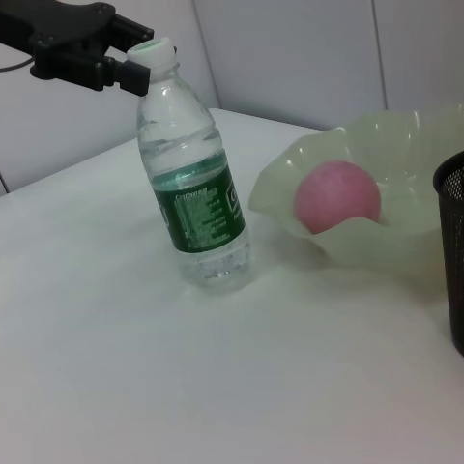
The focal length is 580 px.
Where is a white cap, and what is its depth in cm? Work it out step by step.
Pixel: (156, 55)
Edge pixels: (136, 62), (174, 49)
Size in pixels = √((174 − 136)² + (62 − 49)²) = 40 px
Physical size ≈ 2.8 cm
Depth = focal length × physical size / size in pixels = 580 × 2.8 / 40 = 40.6 cm
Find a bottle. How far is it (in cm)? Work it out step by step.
Pixel: (180, 140)
Edge pixels: (151, 40), (219, 283)
Size in pixels = √((219 − 151)² + (283 − 40)²) = 252 px
Physical size ≈ 18.6 cm
Depth = focal length × physical size / size in pixels = 580 × 18.6 / 252 = 42.8 cm
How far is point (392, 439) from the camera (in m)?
0.295
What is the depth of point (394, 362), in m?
0.341
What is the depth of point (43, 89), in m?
0.856
